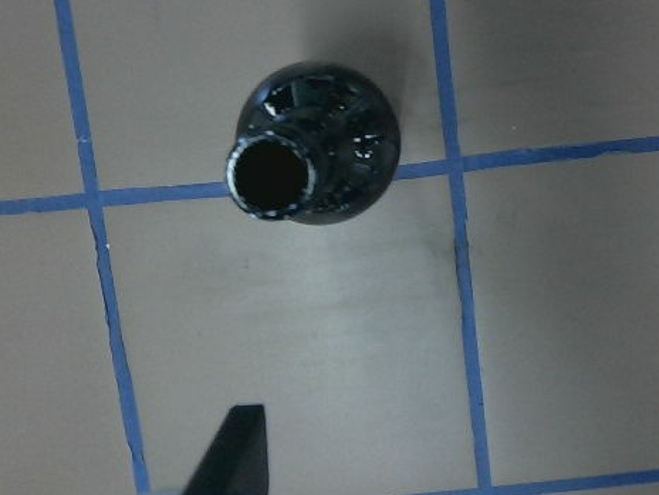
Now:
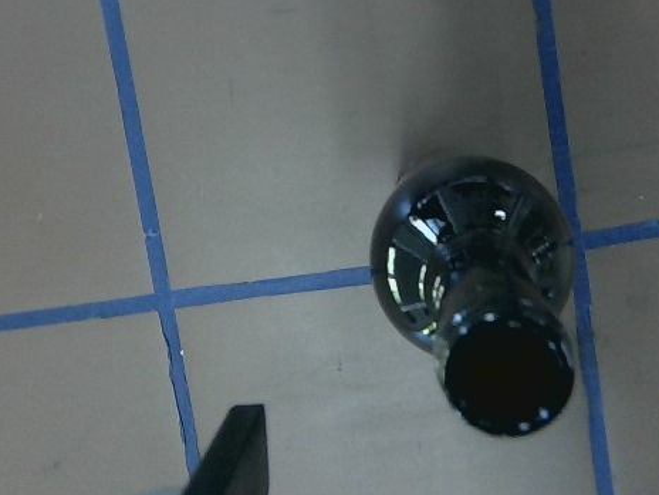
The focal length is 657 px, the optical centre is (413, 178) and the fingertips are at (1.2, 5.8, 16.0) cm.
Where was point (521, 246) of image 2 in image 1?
[352, 129]
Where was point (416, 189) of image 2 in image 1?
[276, 81]
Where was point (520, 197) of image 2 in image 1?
[361, 98]
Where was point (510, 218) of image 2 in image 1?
[346, 110]
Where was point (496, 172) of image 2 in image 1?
[347, 77]
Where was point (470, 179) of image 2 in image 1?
[323, 78]
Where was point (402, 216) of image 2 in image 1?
[259, 102]
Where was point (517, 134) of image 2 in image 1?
[408, 67]
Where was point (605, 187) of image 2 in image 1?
[483, 117]
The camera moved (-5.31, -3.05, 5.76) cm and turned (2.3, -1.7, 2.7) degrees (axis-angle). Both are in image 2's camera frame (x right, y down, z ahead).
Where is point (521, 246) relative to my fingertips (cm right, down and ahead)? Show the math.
Same point in image 1: (352, 129)
Lens distortion: small
With the camera's turn undone = (352, 129) rotated by (-2.3, 1.7, -2.7) degrees = (370, 158)
Parallax in x = 370 − 521 = -151 px
Pixels from centre = 370 − 413 = -43 px
Depth = (focal length × move right − pixels from centre × move ahead) ÷ parallax = (657 × (-5.31) − (-43) × 5.76) ÷ (-151) = (-3488.67 − (-247.68)) ÷ (-151) = -3240.99 ÷ (-151) = 21.5 cm
Right of the camera = (x − centre x) × depth ÷ focal length = (521 − 413) × 21.5 ÷ 657 = 3.5 cm
Down from the camera = (y − centre y) × depth ÷ focal length = (246 − 178) × 21.5 ÷ 657 = 2.2 cm
Offset = (right, down, depth) − fingertips = (3.5, 2.2, 21.5) − (1.2, 5.8, 16.0) = (2.3, -3.6, 5.5) cm
Would the fingertips close on that exact spot? no
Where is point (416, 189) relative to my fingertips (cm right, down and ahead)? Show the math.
Same point in image 1: (276, 81)
Lens distortion: small
With the camera's turn undone = (276, 81) rotated by (-2.3, 1.7, -2.7) degrees = (293, 114)
Parallax in x = 293 − 416 = -123 px
Pixels from centre = 293 − 413 = -120 px
Depth = (focal length × move right − pixels from centre × move ahead) ÷ parallax = (657 × (-5.31) − (-120) × 5.76) ÷ (-123) = (-3488.67 − (-691.2)) ÷ (-123) = -2797.47 ÷ (-123) = 22.7 cm
Right of the camera = (x − centre x) × depth ÷ focal length = (416 − 413) × 22.7 ÷ 657 = 0.1 cm
Down from the camera = (y − centre y) × depth ÷ focal length = (189 − 178) × 22.7 ÷ 657 = 0.4 cm
Offset = (right, down, depth) − fingertips = (0.1, 0.4, 22.7) − (1.2, 5.8, 16.0) = (-1.1, -5.4, 6.7) cm
Would the fingertips close on that exact spot? no
